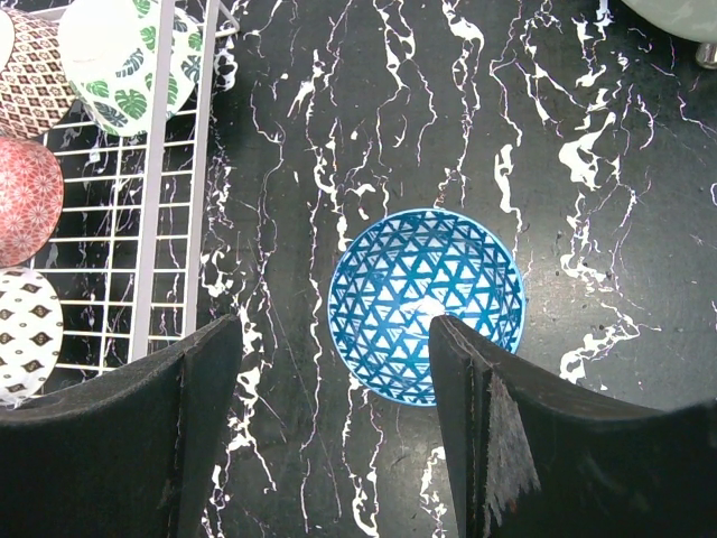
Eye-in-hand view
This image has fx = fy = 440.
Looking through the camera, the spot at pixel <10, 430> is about 4.7cm away.
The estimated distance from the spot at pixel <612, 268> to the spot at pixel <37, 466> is 32.9cm.
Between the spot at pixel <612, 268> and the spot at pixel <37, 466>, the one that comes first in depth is the spot at pixel <37, 466>.
